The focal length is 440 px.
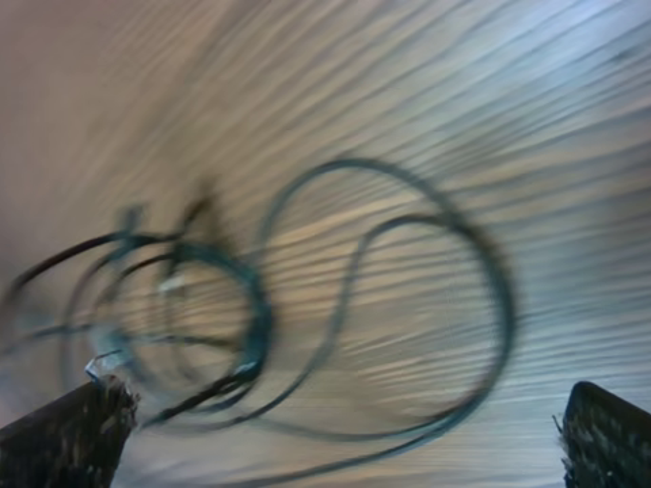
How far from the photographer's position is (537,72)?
0.525 ft

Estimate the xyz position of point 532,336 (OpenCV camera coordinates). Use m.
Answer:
(0.095, 0.043, 0.195)

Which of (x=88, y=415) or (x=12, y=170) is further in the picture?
(x=12, y=170)

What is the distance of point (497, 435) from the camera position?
0.223 metres

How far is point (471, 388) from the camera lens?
0.222 meters

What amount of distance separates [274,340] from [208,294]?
59mm

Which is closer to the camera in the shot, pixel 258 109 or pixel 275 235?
pixel 258 109

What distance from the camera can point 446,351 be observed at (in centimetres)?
22.3

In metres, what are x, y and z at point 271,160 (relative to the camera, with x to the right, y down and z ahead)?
(-0.029, -0.045, 0.242)

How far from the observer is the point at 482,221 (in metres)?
0.190

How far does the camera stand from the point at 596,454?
0.267 ft

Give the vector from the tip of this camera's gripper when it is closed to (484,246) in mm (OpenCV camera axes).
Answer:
(66, -34, 99)

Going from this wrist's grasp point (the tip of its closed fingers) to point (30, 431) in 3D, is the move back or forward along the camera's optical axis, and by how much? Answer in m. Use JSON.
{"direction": "back", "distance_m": 0.023}

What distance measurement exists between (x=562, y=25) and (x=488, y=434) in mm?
194

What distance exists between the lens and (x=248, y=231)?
0.269 metres

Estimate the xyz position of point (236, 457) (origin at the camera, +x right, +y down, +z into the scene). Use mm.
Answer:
(-72, 175, 364)

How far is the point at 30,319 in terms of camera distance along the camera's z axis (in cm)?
48.6

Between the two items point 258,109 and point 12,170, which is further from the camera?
point 12,170

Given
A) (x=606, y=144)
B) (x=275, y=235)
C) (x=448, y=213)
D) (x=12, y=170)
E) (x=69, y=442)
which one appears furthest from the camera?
(x=12, y=170)

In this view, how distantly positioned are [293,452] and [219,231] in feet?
0.555

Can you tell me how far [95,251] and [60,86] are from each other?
0.419ft

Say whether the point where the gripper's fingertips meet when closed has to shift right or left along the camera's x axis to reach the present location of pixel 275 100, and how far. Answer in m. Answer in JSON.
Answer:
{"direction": "left", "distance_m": 0.031}

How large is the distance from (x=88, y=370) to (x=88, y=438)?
432 millimetres

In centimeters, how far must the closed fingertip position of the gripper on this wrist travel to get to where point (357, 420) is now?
19.6

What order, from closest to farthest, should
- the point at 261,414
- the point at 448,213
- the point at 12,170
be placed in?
1. the point at 448,213
2. the point at 261,414
3. the point at 12,170

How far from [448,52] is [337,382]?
196mm

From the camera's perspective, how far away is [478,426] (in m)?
0.228
